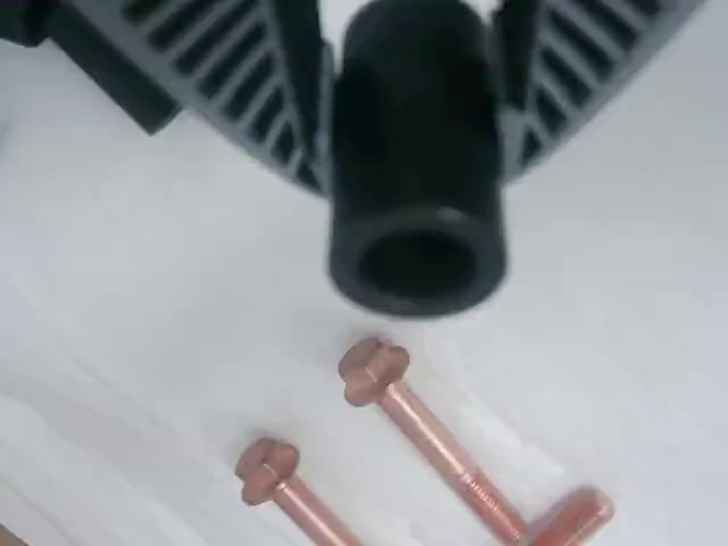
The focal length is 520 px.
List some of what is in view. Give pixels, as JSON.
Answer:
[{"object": "sleeve", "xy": [418, 172]}]

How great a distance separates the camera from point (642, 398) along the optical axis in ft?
0.769

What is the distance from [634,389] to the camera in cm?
23.4

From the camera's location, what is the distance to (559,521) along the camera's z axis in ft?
0.701

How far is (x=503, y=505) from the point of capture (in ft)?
0.718
